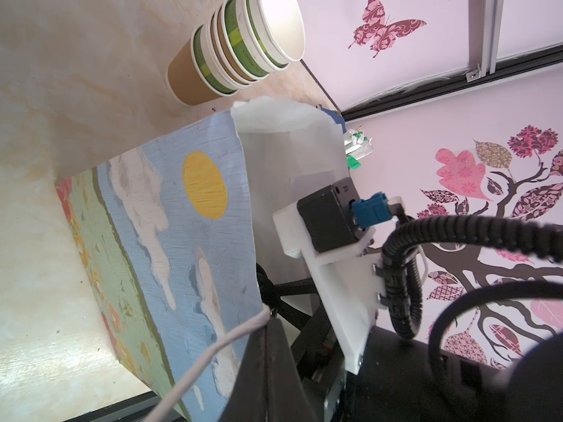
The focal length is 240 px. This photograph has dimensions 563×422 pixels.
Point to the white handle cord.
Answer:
(208,358)

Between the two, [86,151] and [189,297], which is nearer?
[189,297]

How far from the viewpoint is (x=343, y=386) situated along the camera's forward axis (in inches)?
5.26

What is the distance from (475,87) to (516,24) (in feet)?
0.52

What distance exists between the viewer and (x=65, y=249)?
0.792 ft

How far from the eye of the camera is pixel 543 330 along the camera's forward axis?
59.7cm

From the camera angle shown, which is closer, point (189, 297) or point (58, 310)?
point (189, 297)

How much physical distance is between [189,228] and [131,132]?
0.838 feet

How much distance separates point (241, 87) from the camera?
0.30m

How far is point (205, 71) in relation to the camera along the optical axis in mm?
282

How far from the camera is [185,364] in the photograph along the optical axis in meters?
0.16

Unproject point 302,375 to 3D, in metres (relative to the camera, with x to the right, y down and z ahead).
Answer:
(0.011, 0.083, 0.132)

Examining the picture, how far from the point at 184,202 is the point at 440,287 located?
0.80 meters

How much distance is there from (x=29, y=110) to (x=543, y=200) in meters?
0.99

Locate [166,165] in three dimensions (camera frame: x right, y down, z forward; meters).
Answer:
(-0.062, -0.023, 0.121)

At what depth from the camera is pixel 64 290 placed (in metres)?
0.24

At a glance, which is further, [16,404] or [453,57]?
[453,57]

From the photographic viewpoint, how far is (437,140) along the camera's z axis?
78.2 centimetres
